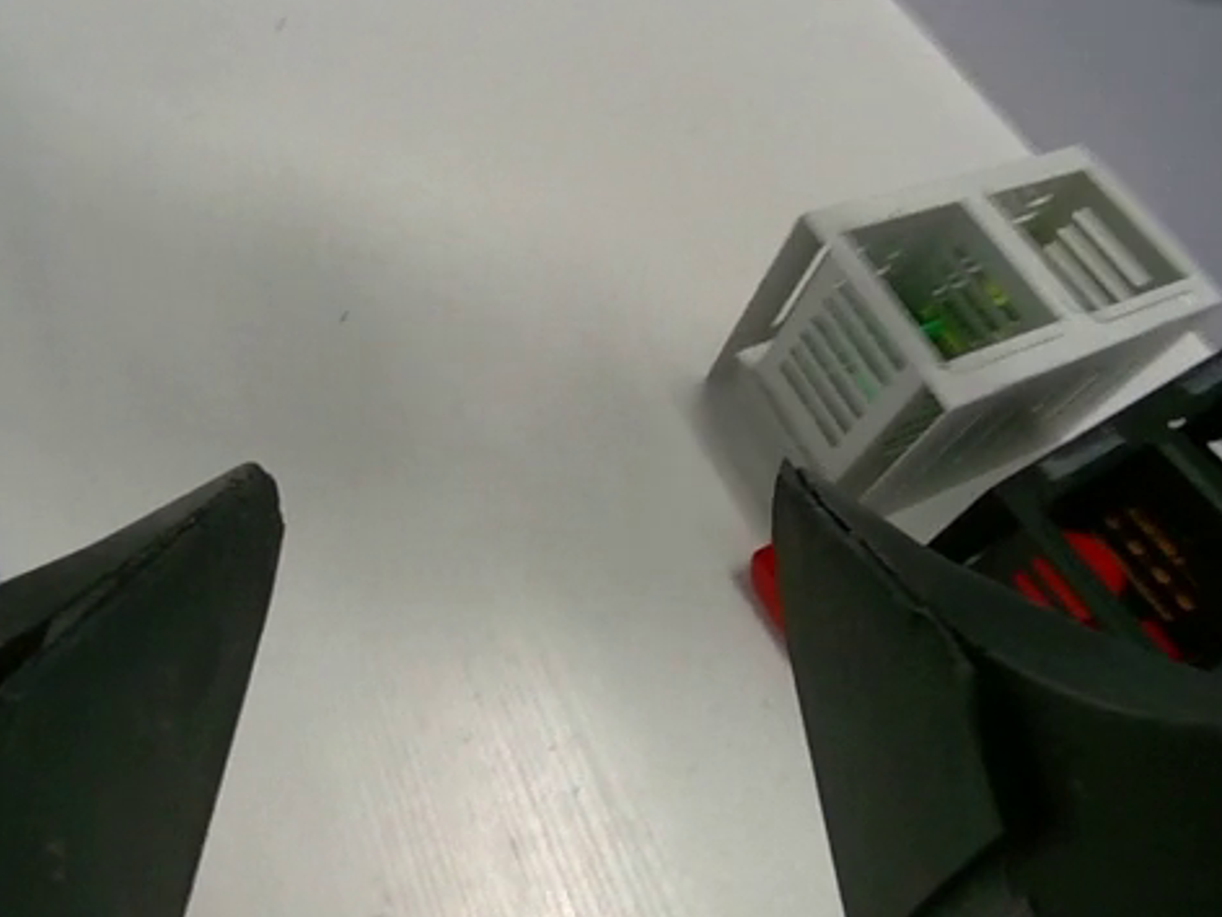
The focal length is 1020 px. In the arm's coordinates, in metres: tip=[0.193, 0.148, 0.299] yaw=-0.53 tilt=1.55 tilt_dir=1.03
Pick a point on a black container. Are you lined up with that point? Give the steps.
Black container: pixel (1207, 524)
Where the gripper would land if lowered vertically: (369, 894)
Error right in the picture ≈ 0.306 m
Error up in the picture ≈ 0.124 m
Picture right, in the arm's axes = (cos(yaw), sin(yaw)) = (cos(-0.53), sin(-0.53)) = (0.863, -0.506)
Picture up, in the arm's axes = (-sin(yaw), cos(yaw)) = (0.506, 0.863)
Move = error right · picture right + error up · picture up = 0.306 · (0.863, -0.506) + 0.124 · (0.506, 0.863) = (0.327, -0.048) m
New position = tip + move = (0.193, 0.148) + (0.327, -0.048) = (0.520, 0.100) m
Length of the move = √(0.327² + (-0.048)²) = 0.331 m
Lined up (within 0.02 m)? 0.331 ≥ 0.02, so no
